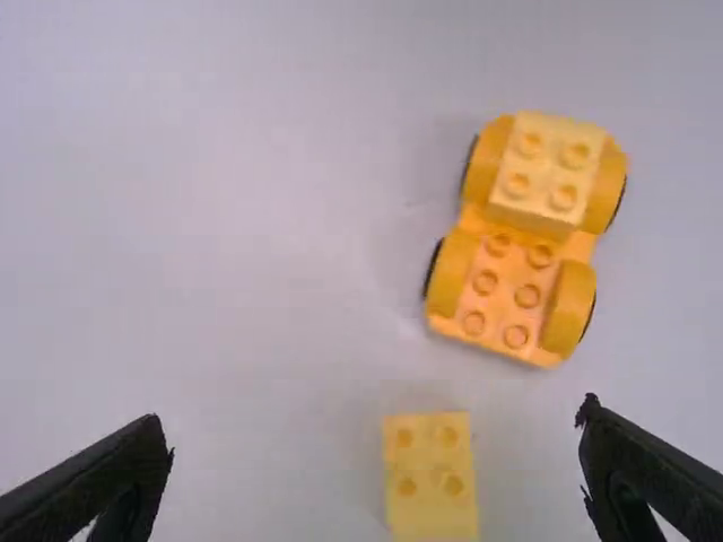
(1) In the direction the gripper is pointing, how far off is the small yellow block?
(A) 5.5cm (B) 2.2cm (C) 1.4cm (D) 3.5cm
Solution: D
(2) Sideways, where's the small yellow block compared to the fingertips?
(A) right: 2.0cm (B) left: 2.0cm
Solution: A
